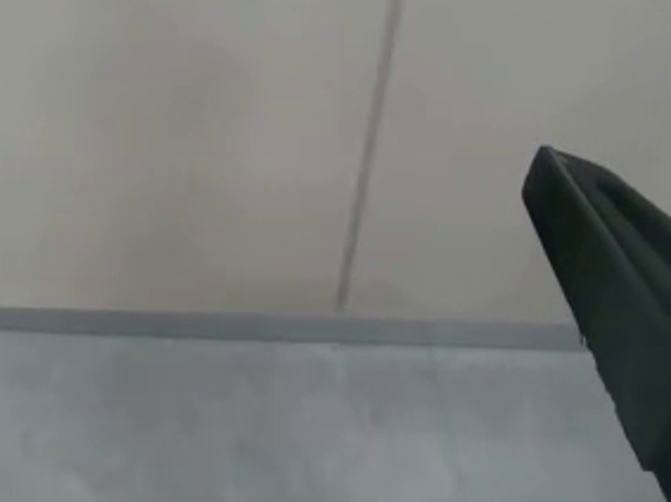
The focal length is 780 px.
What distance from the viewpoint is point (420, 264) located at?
717 mm

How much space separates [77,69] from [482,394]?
22.63 inches

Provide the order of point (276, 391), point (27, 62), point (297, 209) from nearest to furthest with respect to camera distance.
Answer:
point (27, 62)
point (297, 209)
point (276, 391)

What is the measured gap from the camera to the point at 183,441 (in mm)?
799

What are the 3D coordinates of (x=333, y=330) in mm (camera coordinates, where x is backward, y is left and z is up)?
(-879, 6, -87)

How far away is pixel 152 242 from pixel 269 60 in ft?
0.68

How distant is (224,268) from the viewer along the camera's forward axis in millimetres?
697

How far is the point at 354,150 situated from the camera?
616 mm

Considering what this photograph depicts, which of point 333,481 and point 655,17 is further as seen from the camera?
point 333,481

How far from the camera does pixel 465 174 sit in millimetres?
646

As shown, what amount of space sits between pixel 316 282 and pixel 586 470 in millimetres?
358

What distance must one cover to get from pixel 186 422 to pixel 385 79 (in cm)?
43.5

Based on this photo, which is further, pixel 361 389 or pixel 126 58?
pixel 361 389

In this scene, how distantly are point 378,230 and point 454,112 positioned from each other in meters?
0.13

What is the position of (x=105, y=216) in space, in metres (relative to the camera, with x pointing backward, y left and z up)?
(-0.639, 0.195, 0.029)

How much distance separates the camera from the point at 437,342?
0.90 metres

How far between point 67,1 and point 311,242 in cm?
29.2

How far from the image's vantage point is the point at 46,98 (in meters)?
0.55

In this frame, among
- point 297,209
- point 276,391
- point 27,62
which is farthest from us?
point 276,391

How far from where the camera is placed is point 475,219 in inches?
26.95

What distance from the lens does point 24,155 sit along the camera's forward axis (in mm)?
584

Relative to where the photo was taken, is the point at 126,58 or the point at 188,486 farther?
the point at 188,486

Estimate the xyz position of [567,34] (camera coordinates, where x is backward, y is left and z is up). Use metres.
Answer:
(-0.565, -0.156, 0.150)
